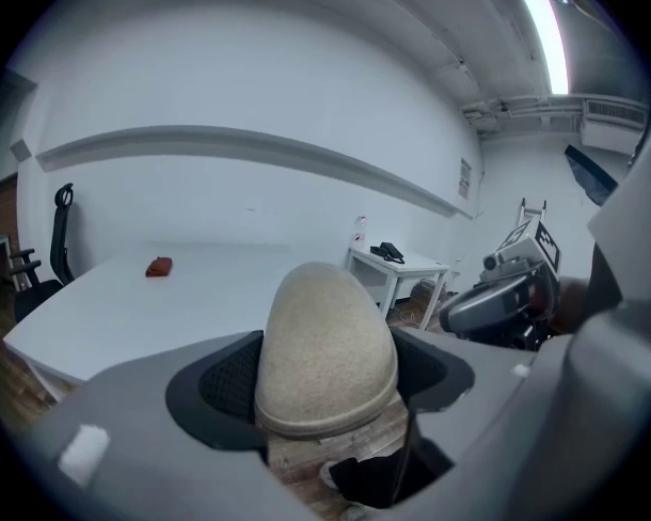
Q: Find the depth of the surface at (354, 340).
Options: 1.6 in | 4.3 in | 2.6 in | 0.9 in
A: 2.6 in
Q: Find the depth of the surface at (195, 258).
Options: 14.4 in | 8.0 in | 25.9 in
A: 25.9 in
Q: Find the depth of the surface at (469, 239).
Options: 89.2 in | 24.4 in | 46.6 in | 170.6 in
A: 89.2 in
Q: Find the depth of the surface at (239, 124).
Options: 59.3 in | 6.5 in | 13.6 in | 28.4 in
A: 28.4 in
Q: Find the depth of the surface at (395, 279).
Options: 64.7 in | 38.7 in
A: 38.7 in
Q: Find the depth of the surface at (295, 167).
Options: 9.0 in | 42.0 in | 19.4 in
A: 42.0 in
